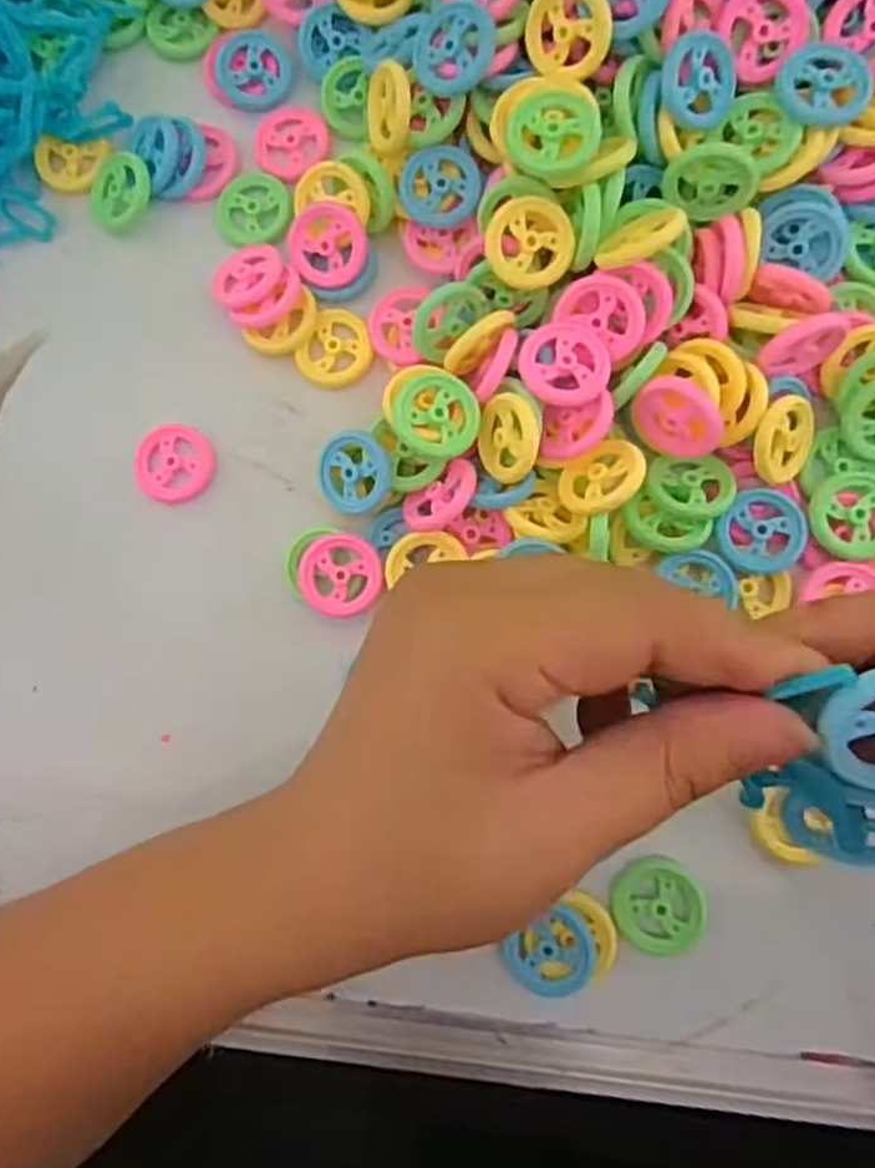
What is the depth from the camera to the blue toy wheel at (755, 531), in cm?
27.0
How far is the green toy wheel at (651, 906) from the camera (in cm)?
26.6
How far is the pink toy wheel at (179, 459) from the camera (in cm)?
30.2
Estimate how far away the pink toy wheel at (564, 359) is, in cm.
26.3
